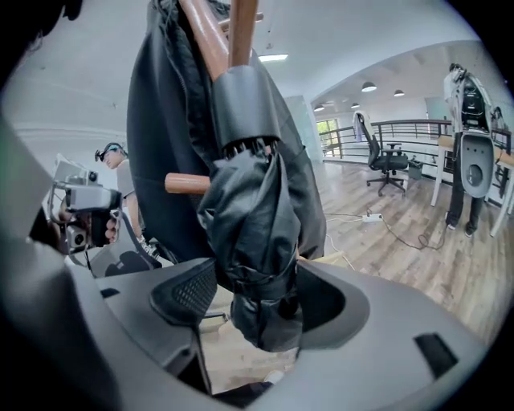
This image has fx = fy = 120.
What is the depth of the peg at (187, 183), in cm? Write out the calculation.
Physical size ≈ 1.8 cm
Edge pixels: (186, 194), (188, 174)
Apparent size = sqrt((188 - 186)^2 + (194 - 174)^2) = 20 px
Distance = focal length * physical size / apparent size = 120 * 1.8 / 20 = 10.8 cm
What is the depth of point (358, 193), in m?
1.654
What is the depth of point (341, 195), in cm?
177.8
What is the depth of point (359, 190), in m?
1.694
